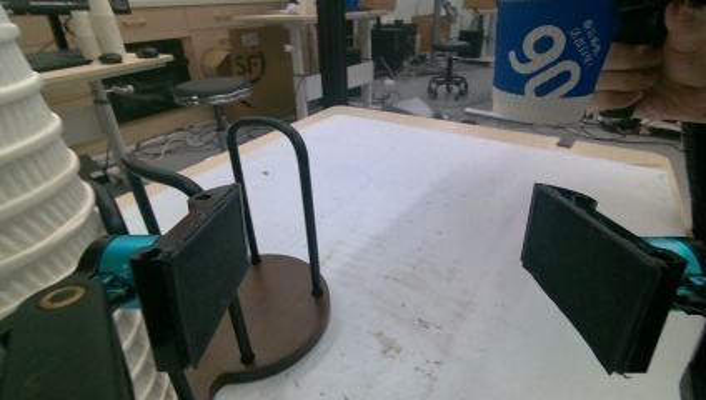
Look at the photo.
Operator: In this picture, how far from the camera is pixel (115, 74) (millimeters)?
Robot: About 1308 mm from the camera.
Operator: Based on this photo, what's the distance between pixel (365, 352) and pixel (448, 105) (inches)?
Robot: The distance is about 118.7 in.
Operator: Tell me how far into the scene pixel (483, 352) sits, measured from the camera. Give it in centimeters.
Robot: 22.6 cm from the camera.
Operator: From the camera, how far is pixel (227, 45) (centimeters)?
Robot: Roughly 263.0 cm from the viewpoint.
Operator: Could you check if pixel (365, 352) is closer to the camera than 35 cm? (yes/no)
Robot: yes
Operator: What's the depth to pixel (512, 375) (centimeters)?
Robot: Approximately 21.2 cm.
